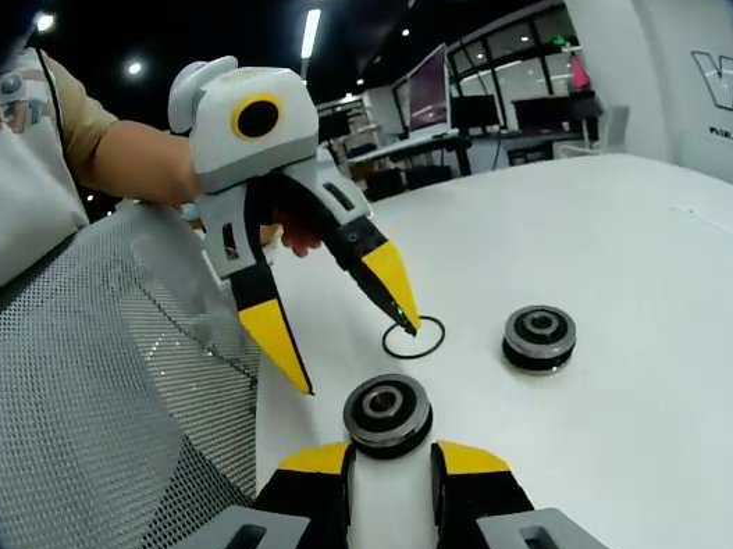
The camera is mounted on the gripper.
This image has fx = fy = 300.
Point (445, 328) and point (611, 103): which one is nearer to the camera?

point (445, 328)

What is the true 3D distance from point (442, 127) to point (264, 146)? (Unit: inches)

around 24.7 in

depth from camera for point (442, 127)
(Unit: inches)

around 25.5 in

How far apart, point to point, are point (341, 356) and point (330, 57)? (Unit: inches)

around 173.9 in

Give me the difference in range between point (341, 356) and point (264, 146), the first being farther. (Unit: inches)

around 1.9 in

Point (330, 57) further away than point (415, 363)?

yes

